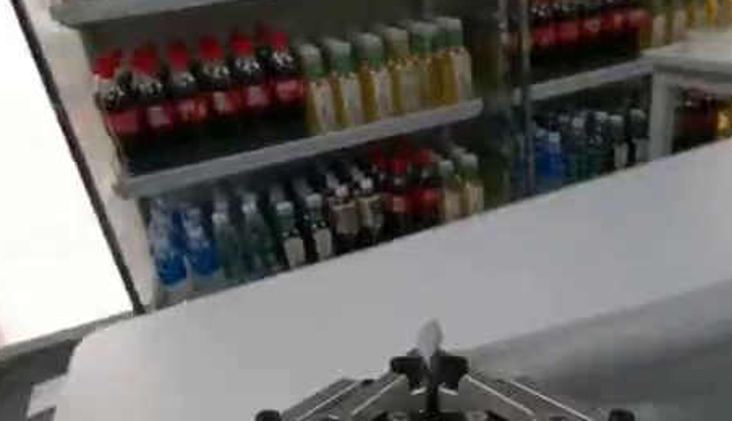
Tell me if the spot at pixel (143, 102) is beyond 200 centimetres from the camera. No.
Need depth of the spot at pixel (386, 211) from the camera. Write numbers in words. One hundred forty centimetres.
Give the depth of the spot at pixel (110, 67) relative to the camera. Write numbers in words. One hundred twenty-one centimetres.
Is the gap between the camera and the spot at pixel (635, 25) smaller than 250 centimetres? Yes.
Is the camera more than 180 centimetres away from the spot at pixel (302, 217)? No.
